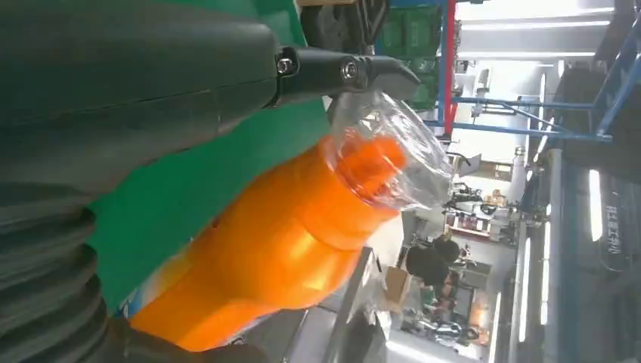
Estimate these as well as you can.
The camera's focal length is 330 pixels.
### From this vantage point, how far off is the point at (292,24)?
around 596 millimeters

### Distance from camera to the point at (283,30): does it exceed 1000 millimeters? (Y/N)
N

